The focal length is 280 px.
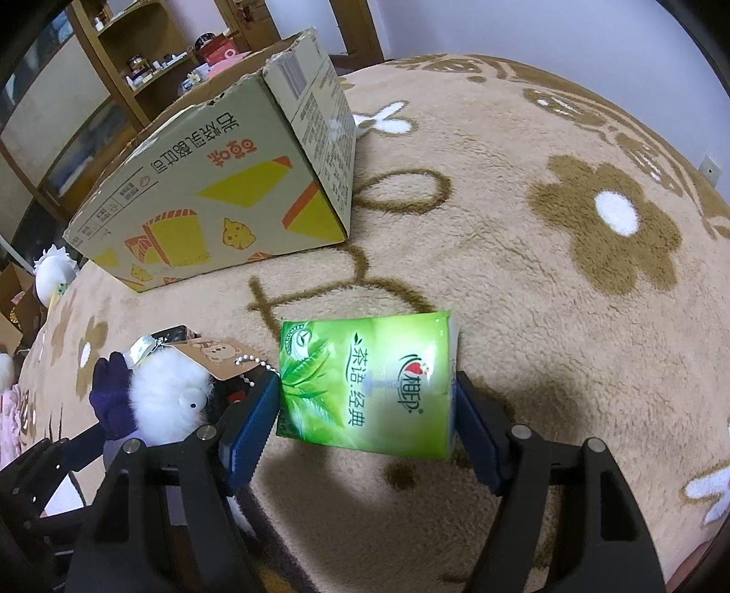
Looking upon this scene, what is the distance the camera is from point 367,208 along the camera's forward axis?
0.565 ft

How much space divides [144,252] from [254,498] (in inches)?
7.25

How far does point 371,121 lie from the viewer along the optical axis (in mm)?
233

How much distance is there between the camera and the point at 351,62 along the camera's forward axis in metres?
1.45

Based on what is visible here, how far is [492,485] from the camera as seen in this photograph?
62 mm

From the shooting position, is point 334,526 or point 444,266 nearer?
point 334,526

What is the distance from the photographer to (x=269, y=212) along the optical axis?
0.14m

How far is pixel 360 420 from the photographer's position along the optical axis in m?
0.09

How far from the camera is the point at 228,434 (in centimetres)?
7.3

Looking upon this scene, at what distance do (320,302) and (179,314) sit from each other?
0.12m

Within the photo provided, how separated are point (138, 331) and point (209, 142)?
7.66 inches

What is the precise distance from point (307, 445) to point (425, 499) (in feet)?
0.20

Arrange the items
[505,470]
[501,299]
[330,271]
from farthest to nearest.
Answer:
[330,271] → [501,299] → [505,470]

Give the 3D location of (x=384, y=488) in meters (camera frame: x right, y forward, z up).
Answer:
(0.008, 0.102, -0.080)

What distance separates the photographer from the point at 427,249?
146 millimetres

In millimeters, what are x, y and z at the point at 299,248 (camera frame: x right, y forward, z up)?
(-40, 169, 34)

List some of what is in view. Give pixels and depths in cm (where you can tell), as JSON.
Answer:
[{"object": "green tissue pack", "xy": [370, 383], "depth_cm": 9.6}, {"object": "brown paper tag", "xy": [208, 356], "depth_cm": 12.3}, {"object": "white plush", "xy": [53, 274]}, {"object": "carpet", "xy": [548, 297], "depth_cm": 11.8}]

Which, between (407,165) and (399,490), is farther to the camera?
(407,165)
